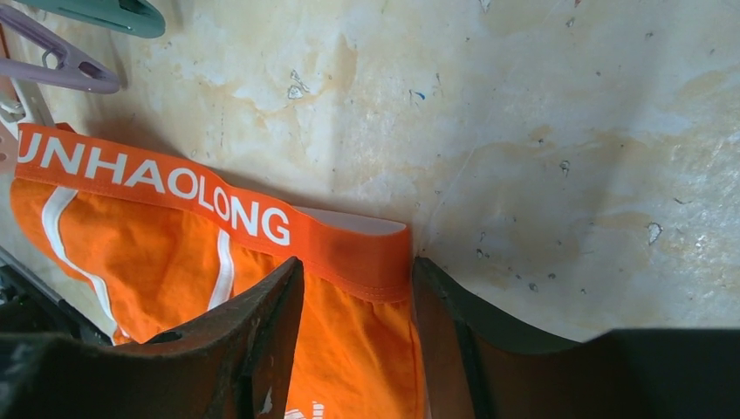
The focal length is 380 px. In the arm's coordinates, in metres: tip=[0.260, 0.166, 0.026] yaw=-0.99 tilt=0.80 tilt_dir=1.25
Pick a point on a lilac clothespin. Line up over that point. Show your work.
Lilac clothespin: pixel (80, 73)
Where the gripper would land: (360, 264)
Gap right in the image ~ -0.176 m
Gap up in the image ~ 0.077 m
Image right, in the arm's axes = (cos(yaw), sin(yaw)) = (cos(-0.99), sin(-0.99)) = (0.549, -0.836)
Image up, in the arm's axes = (-sin(yaw), cos(yaw)) = (0.836, 0.549)
Move = gap right * image right + gap up * image up = -0.176 * (0.549, -0.836) + 0.077 * (0.836, 0.549) = (-0.032, 0.189) m
Target = tip + move = (0.260, 0.166) + (-0.032, 0.189) = (0.228, 0.355) m
Distance to move = sqrt((-0.032)**2 + 0.189**2) = 0.192 m
Lined up before moving (within 0.02 m)? 0.192 >= 0.02, so no
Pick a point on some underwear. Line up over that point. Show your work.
Underwear: pixel (170, 237)
Where the gripper would land: (360, 264)
Gap right in the image ~ -0.130 m
Gap up in the image ~ -0.014 m, after correcting for the viewing angle (in raw pixels, the point is above the landing spot)
Image right, in the arm's axes = (cos(yaw), sin(yaw)) = (cos(-0.99), sin(-0.99)) = (0.549, -0.836)
Image up, in the arm's axes = (-sin(yaw), cos(yaw)) = (0.836, 0.549)
Move = gap right * image right + gap up * image up = -0.130 * (0.549, -0.836) + (-0.014) * (0.836, 0.549) = (-0.083, 0.101) m
Target = tip + move = (0.260, 0.166) + (-0.083, 0.101) = (0.177, 0.267) m
Distance to move = sqrt((-0.083)**2 + 0.101**2) = 0.131 m
Lined up before moving (within 0.02 m)? 0.131 >= 0.02, so no
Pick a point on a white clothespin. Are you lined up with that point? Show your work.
White clothespin: pixel (26, 111)
Where the gripper would land: (360, 264)
Gap right in the image ~ -0.216 m
Gap up in the image ~ 0.056 m
Image right, in the arm's axes = (cos(yaw), sin(yaw)) = (cos(-0.99), sin(-0.99)) = (0.549, -0.836)
Image up, in the arm's axes = (-sin(yaw), cos(yaw)) = (0.836, 0.549)
Move = gap right * image right + gap up * image up = -0.216 * (0.549, -0.836) + 0.056 * (0.836, 0.549) = (-0.072, 0.211) m
Target = tip + move = (0.260, 0.166) + (-0.072, 0.211) = (0.188, 0.377) m
Distance to move = sqrt((-0.072)**2 + 0.211**2) = 0.223 m
Lined up (within 0.02 m)? 0.223 >= 0.02, so no
